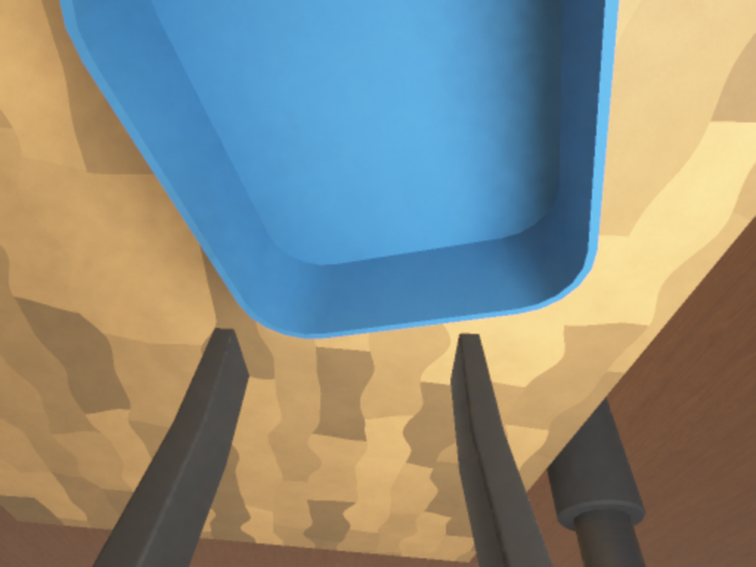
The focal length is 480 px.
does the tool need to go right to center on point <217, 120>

no

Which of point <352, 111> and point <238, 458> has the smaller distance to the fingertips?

Weighing point <352, 111> against point <238, 458>, the one closer to the hand is point <352, 111>.

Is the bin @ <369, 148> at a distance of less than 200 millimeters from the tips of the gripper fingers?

yes

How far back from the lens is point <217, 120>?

Looking through the camera, point <217, 120> is about 236 millimeters away.

